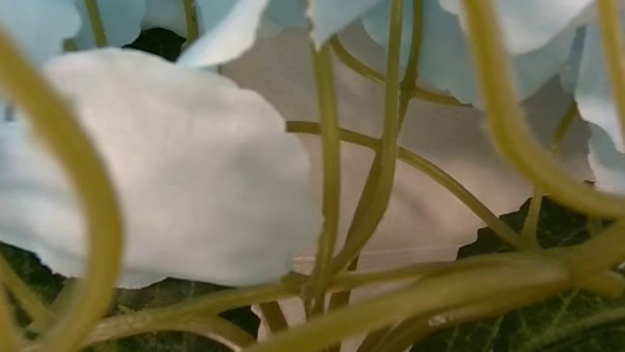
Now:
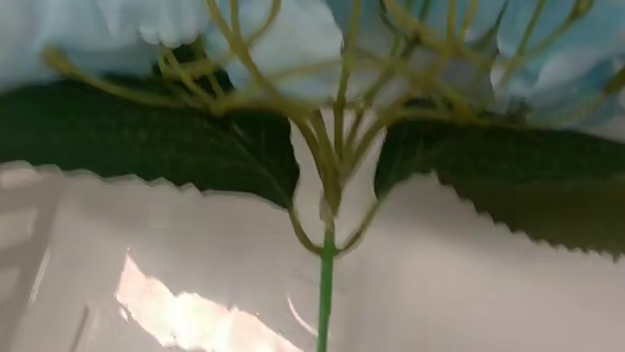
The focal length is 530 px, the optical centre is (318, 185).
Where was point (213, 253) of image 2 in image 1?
out of view
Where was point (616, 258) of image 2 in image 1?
out of view
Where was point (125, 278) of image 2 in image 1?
out of view
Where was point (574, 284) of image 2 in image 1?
out of view
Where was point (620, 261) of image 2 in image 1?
out of view
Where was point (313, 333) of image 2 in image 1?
out of view
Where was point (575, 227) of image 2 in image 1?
out of view
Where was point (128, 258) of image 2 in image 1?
out of view
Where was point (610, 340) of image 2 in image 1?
out of view
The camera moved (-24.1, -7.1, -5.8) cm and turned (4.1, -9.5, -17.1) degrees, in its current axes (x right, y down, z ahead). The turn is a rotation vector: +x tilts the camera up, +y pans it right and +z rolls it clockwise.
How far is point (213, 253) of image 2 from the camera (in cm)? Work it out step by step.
Same point in image 1: out of view, so can't triangulate
Depth: about 19.7 cm
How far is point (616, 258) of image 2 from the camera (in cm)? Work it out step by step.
Same point in image 1: out of view, so can't triangulate
Depth: about 17.1 cm
